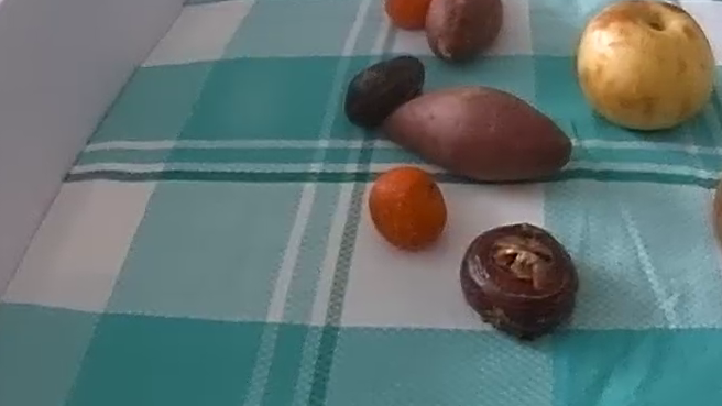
**Question:** Turned upside down by a half turn, would the image show the dark wrinkled fruit seen at <520, 281> in its right half? Format: JSON
**Answer:** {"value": "no"}

**Question:** To tow the dark wrinkled fruit seen at <520, 281> closer to the centre of the photo, which side of it should the rope be tied to, left or right? Format: JSON
**Answer:** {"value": "left"}

